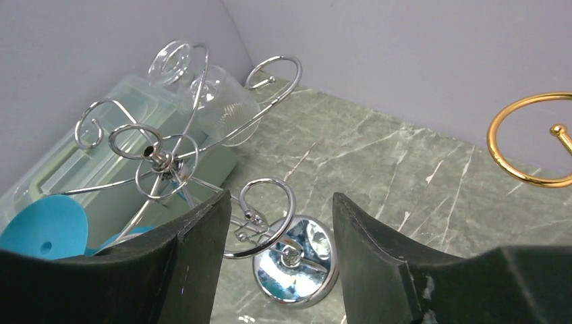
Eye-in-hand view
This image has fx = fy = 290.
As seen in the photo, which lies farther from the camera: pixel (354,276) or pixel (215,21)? Pixel (215,21) is the farther one.
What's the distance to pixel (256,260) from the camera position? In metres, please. About 0.494 metres from the camera.
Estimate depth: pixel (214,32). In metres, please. Somewhere near 0.681 metres.
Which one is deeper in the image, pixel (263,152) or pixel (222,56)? The farther one is pixel (222,56).
